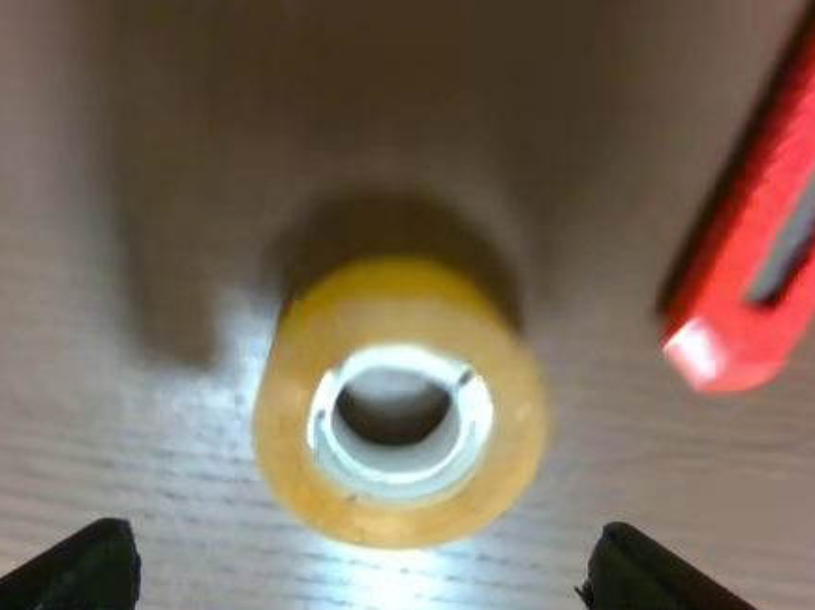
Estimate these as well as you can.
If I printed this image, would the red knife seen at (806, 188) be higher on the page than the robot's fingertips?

Yes

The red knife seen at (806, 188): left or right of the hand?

Right

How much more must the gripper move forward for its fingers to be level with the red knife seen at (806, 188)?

4.2 centimeters

